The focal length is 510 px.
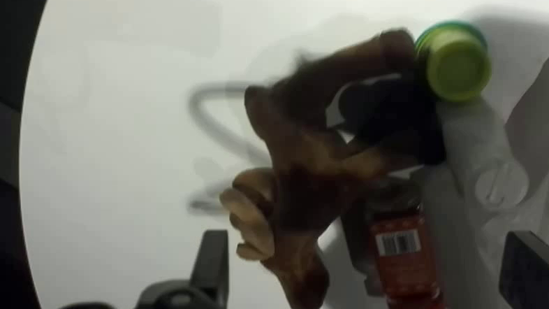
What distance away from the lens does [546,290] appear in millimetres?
134

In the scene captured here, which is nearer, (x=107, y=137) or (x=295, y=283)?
(x=295, y=283)

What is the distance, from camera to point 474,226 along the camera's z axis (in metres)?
0.33

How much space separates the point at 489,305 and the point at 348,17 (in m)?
0.26

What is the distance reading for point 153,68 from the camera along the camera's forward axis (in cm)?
41.5

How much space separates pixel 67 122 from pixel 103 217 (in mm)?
92

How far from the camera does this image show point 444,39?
323mm

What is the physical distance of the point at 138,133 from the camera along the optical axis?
436mm

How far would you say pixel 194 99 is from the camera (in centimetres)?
41.7

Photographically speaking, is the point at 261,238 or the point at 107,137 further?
the point at 107,137

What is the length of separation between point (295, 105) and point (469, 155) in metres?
0.11

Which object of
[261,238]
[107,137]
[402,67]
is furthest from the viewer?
[107,137]

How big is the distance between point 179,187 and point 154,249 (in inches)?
2.85

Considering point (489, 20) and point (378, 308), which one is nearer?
point (489, 20)

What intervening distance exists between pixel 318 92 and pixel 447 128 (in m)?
0.08

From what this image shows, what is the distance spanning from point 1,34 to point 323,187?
1144 millimetres

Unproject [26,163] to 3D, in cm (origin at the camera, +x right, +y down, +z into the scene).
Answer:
(-22.8, 0.9, 46.8)

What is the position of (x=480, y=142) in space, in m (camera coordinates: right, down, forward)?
(0.117, -0.006, 0.292)

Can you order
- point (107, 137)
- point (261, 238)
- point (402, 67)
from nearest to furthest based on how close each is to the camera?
point (402, 67) → point (261, 238) → point (107, 137)

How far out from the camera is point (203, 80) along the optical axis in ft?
1.34

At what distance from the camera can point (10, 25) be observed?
1.21m

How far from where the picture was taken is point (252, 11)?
15.18 inches

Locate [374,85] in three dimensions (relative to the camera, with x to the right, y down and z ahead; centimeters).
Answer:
(7.4, -5.1, 38.4)
